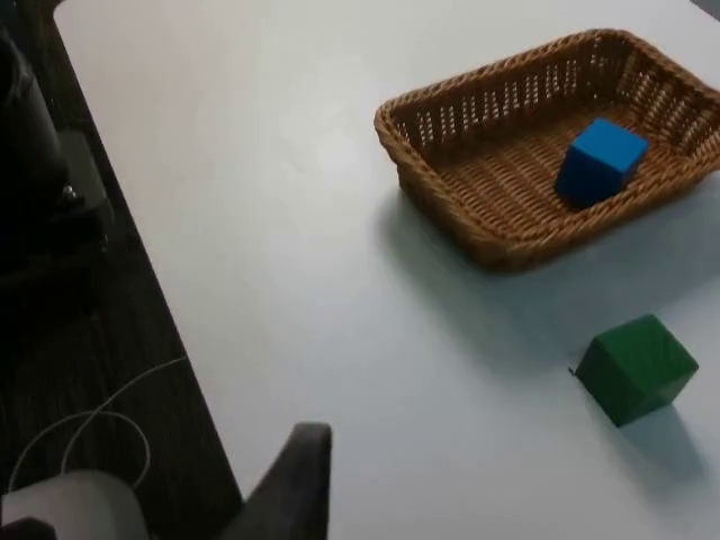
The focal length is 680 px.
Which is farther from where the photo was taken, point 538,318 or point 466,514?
point 538,318

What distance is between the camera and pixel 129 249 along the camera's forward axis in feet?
5.317

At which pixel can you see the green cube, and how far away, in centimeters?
(638, 367), 44.9 centimeters

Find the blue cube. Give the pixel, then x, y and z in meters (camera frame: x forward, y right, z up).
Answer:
[602,163], at (0.554, 0.195, 0.101)

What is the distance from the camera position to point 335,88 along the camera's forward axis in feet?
2.300

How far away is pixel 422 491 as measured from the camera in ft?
1.456

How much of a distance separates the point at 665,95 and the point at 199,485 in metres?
1.020

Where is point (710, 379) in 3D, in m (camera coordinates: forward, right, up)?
(0.507, 0.257, -0.066)

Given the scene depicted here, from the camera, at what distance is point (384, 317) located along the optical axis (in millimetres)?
527

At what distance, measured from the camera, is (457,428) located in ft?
1.550

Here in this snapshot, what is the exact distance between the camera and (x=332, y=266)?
556 mm

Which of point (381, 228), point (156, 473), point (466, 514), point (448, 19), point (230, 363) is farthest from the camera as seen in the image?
point (156, 473)

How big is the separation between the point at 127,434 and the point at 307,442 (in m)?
1.331

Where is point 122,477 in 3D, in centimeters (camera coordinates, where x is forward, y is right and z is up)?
(128.6, -44.0, -35.0)

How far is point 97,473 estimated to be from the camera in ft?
2.414

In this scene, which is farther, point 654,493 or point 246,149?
point 246,149

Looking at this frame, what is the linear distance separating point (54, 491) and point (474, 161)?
1.716 ft

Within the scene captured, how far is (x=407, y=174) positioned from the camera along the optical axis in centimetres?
55.5

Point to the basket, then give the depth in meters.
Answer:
(450, 215), 0.514 meters

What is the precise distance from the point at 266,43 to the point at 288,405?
1.447 feet
